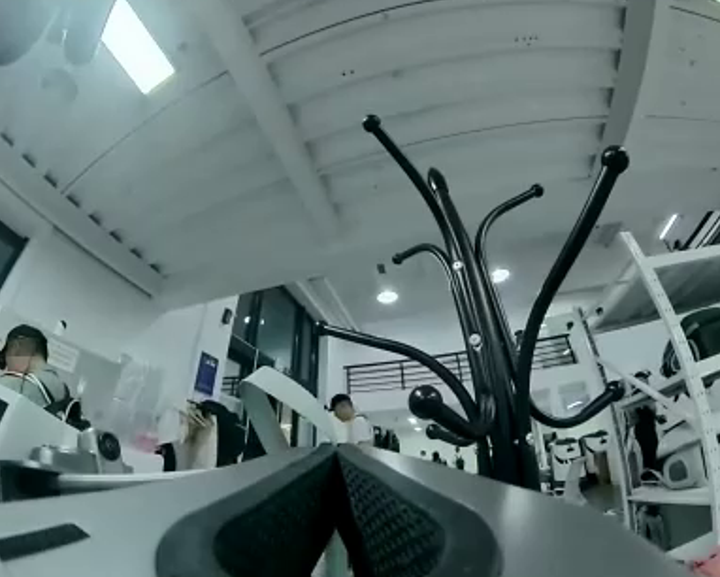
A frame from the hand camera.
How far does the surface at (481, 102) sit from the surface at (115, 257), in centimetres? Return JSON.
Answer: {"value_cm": 293}
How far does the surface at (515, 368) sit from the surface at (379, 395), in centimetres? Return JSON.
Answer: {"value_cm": 469}
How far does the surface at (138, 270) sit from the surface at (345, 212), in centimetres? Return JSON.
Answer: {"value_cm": 198}
